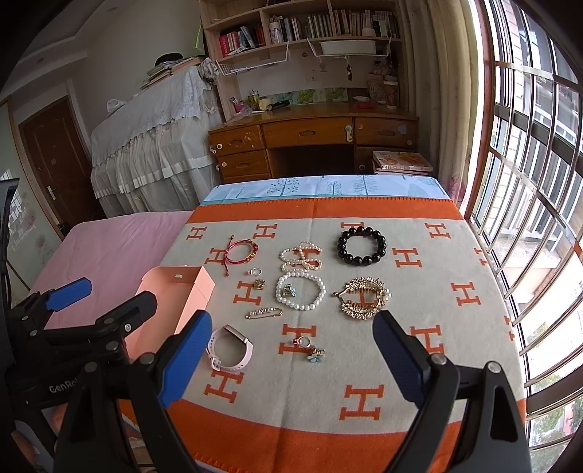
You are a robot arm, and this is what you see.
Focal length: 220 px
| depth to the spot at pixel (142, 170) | 50 inches |
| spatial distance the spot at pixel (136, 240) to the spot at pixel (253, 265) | 27 inches |
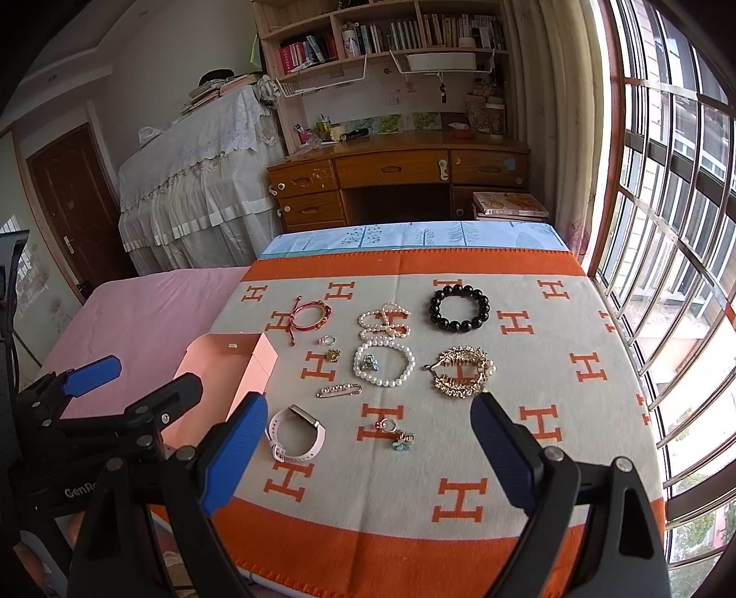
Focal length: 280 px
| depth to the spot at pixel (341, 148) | 45 inches |
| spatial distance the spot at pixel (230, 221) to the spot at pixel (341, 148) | 27 inches |
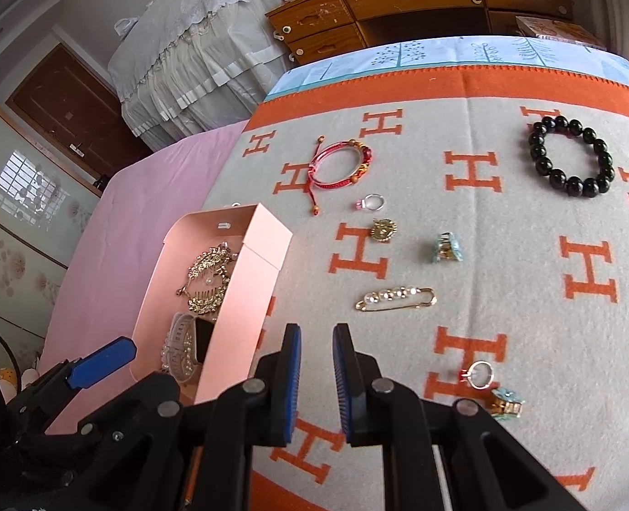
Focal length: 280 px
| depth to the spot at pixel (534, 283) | 5 inches |
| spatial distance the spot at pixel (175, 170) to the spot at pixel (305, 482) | 36 inches |
